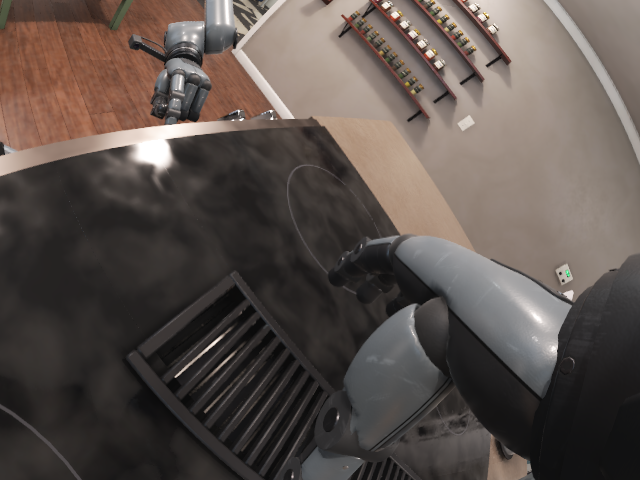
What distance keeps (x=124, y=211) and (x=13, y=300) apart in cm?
10.1

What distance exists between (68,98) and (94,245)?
5.143ft

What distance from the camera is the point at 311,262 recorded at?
0.324 m

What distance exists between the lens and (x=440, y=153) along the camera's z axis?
2174 millimetres

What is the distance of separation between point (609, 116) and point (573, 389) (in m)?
2.700

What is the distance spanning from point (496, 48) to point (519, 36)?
0.797ft

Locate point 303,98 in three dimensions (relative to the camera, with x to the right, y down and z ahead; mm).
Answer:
(-139, -1194, 2465)

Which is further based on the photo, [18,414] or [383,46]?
[383,46]

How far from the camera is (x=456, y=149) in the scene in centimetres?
211.2

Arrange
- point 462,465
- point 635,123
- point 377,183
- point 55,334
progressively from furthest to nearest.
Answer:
1. point 635,123
2. point 377,183
3. point 462,465
4. point 55,334

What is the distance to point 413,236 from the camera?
13.5cm

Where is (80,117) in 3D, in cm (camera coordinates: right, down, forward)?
(-112.6, -57.6, 109.7)

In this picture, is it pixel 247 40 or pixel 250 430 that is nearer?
pixel 250 430

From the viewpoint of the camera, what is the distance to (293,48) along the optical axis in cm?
233.3

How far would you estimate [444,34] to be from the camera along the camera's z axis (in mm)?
1775

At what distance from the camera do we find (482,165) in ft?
6.780

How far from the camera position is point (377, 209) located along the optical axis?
538 mm

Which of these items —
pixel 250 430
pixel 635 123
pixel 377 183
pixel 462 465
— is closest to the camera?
pixel 250 430

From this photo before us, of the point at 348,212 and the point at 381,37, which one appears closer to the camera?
the point at 348,212

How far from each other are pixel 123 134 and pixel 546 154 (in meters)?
2.482

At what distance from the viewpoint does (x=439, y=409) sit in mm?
372

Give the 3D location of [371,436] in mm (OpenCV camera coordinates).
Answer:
(16, 60, 83)

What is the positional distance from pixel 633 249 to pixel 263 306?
9.738 ft
